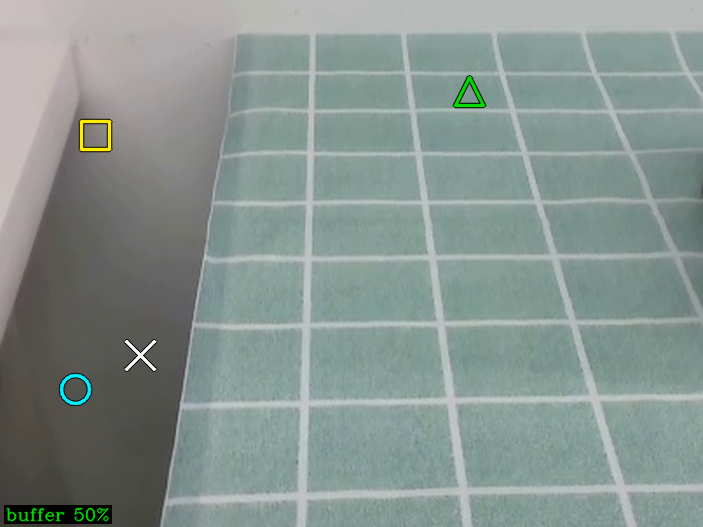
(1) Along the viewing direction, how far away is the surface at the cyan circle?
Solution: 27.6 inches
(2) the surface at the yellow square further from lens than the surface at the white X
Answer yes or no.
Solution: no
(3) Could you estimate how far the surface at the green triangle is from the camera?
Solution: 20.6 inches
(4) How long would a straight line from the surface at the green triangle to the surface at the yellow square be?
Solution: 8.3 inches
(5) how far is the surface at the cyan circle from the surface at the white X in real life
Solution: 2.1 inches
